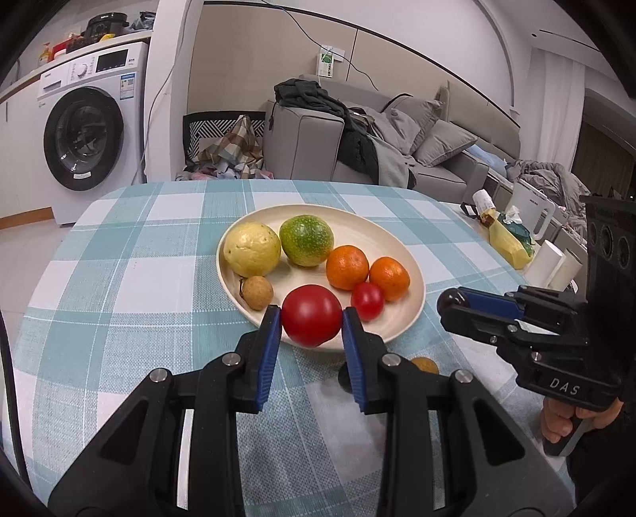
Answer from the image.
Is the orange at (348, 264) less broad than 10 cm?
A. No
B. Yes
B
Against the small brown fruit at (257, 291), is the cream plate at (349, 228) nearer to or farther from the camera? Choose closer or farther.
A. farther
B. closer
A
